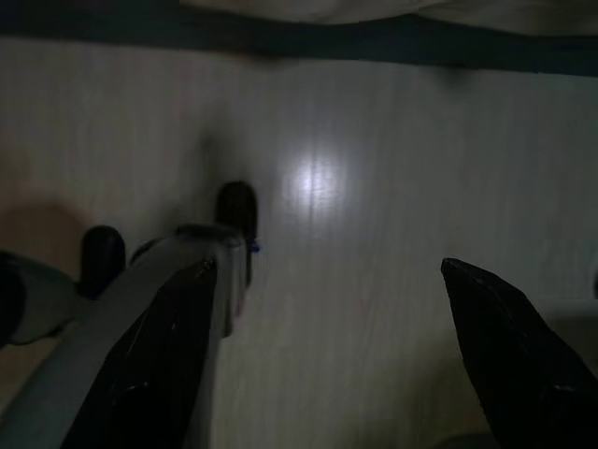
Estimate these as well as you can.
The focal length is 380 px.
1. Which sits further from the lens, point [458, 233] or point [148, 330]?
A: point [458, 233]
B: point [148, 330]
A
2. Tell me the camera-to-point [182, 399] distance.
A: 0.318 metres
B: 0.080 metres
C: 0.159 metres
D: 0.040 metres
B
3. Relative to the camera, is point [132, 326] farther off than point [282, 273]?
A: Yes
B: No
B
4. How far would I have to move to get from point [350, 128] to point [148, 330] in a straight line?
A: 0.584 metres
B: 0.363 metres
A
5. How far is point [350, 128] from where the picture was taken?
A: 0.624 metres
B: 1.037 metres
A
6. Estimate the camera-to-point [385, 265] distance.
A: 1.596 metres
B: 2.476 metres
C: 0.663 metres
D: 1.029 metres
C
